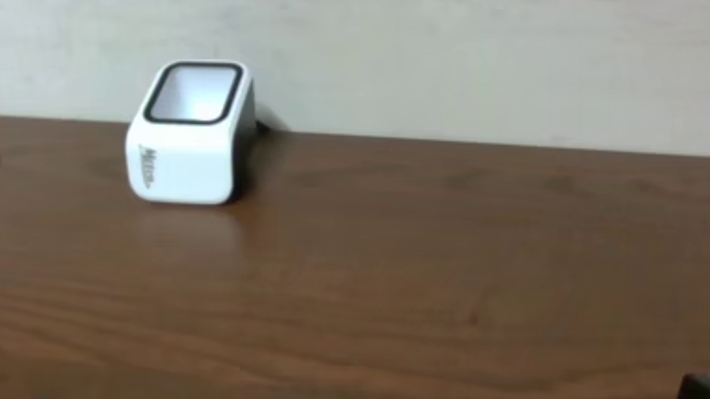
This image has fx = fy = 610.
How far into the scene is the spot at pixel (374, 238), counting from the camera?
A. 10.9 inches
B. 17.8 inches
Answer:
B. 17.8 inches
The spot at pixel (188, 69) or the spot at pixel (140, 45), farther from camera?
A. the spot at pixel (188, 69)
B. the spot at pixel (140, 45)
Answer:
B. the spot at pixel (140, 45)
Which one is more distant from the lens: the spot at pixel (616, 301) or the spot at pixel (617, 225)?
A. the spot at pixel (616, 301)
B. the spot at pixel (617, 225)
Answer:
B. the spot at pixel (617, 225)
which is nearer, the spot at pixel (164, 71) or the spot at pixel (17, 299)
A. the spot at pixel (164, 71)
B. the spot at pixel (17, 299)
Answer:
B. the spot at pixel (17, 299)
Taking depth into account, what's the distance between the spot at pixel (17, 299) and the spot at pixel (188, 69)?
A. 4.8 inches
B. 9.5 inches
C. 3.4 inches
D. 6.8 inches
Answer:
B. 9.5 inches
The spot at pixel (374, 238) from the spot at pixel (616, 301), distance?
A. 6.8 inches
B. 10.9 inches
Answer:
A. 6.8 inches
